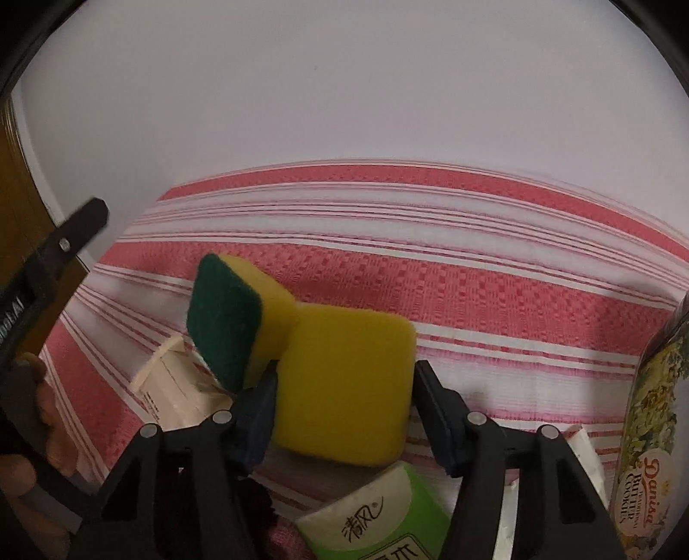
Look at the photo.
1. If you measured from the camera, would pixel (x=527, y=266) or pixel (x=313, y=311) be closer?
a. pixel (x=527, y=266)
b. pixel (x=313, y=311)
b
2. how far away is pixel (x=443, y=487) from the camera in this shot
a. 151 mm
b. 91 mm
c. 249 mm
b
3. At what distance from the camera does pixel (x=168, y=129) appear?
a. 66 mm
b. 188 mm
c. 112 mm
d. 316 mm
d
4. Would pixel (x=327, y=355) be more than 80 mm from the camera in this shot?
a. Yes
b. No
a
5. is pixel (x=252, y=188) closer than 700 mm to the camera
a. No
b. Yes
b
